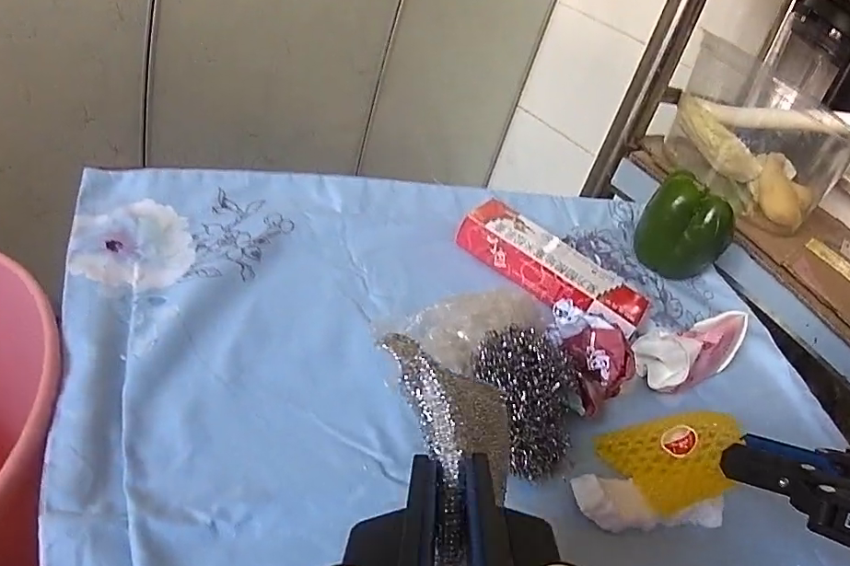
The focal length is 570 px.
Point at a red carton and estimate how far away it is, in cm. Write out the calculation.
Location: (499, 235)
Edge pixels: (466, 215), (637, 325)
Size in pixels = √((637 - 466)² + (325 - 215)²) = 203 px
Real size ≈ 13.6 cm
Distance from the camera = focal length · real size / size in pixels = 570 · 13.6 / 203 = 38.2 cm
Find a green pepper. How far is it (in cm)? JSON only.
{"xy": [683, 231], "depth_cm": 42.8}
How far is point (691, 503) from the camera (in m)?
0.265
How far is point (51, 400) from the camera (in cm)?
19.9
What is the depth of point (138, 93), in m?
0.631
